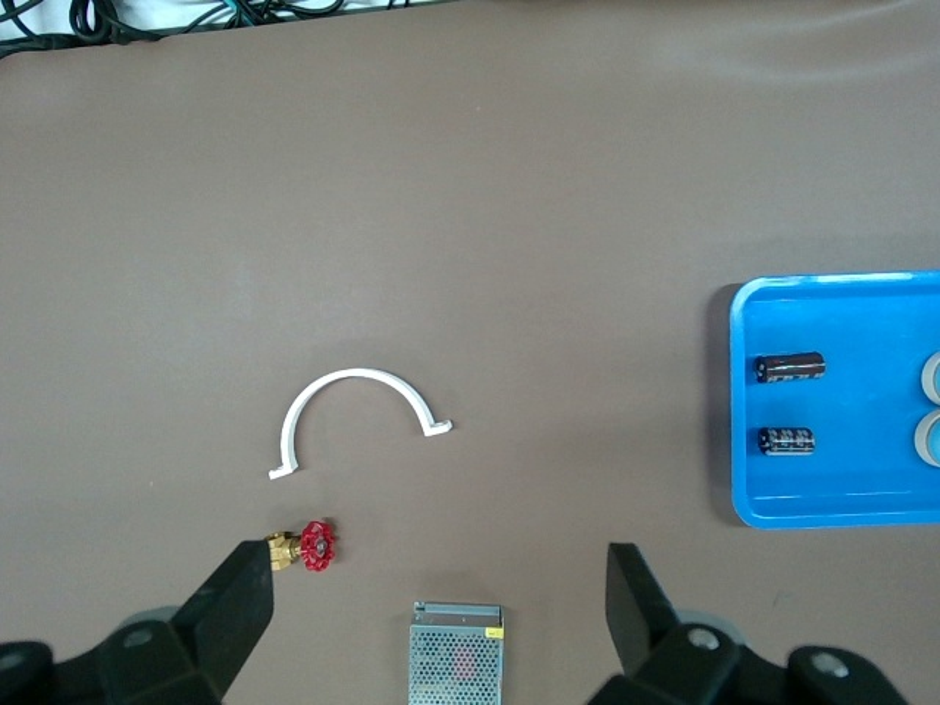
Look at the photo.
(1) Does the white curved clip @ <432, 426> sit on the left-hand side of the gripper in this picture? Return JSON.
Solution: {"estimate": true}
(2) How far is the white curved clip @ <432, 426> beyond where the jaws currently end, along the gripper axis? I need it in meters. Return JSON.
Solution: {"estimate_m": 0.43}
